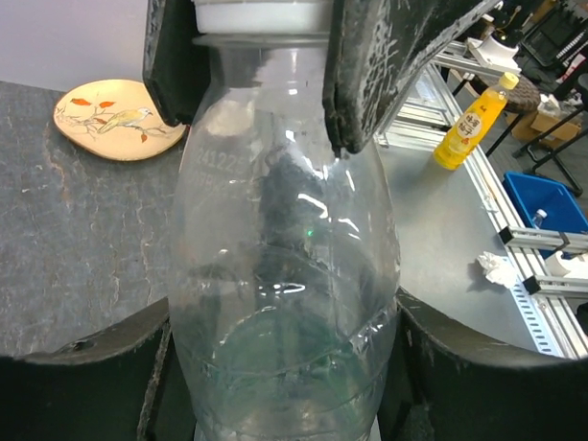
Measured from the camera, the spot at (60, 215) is 51.6 centimeters away.
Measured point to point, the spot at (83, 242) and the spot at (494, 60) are 131.2 centimeters apart.
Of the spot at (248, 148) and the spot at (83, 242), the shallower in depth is the spot at (248, 148).
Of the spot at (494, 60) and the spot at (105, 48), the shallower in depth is the spot at (105, 48).
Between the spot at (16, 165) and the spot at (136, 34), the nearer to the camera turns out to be the spot at (16, 165).
